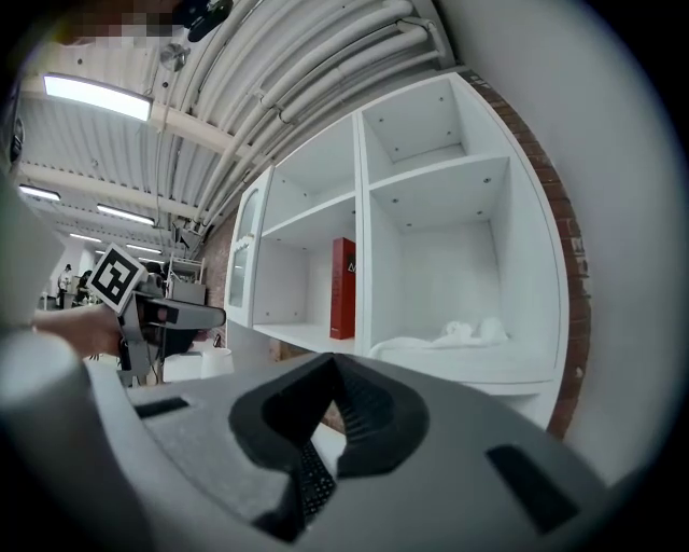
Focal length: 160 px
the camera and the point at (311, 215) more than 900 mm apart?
No.

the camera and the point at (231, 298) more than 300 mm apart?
Yes.

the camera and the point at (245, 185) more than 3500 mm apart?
No.

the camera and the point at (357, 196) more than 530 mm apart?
No.

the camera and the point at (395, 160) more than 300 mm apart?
Yes.

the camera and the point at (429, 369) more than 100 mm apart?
Yes.

